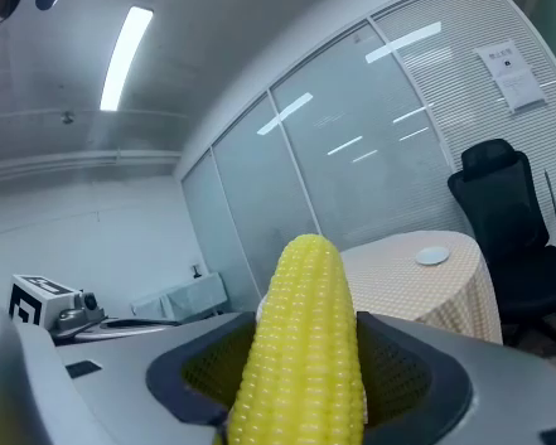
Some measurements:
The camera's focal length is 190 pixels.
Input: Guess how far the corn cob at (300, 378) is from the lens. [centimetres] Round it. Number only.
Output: 7
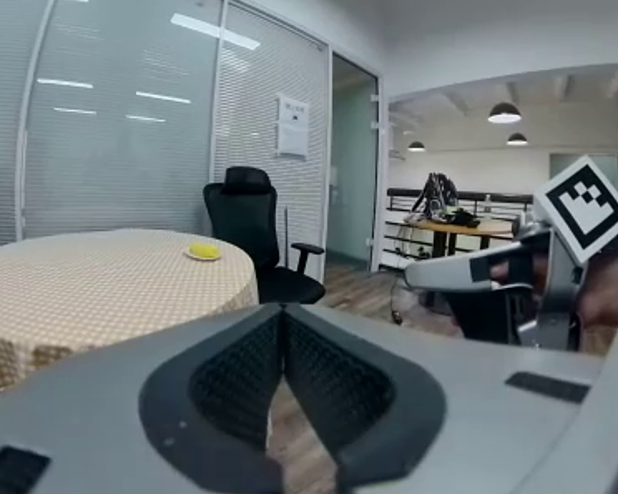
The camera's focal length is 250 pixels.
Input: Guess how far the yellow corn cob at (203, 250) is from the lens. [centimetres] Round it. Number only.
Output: 84
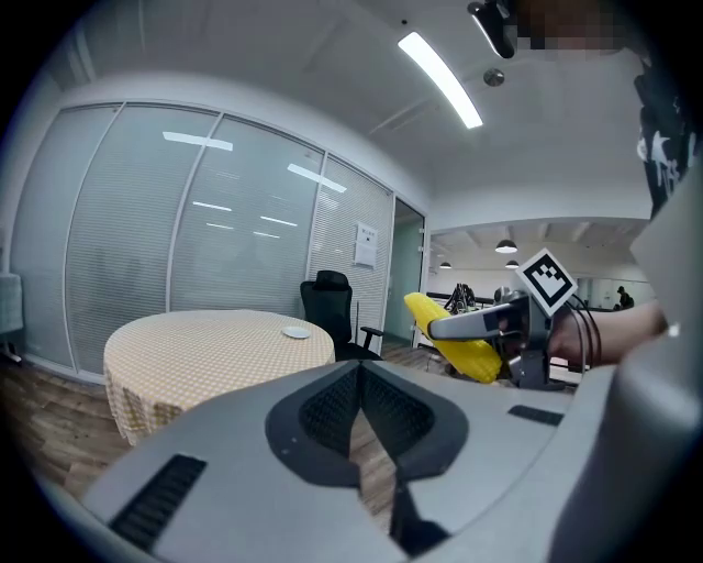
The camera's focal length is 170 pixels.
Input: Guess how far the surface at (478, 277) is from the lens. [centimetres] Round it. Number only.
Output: 316
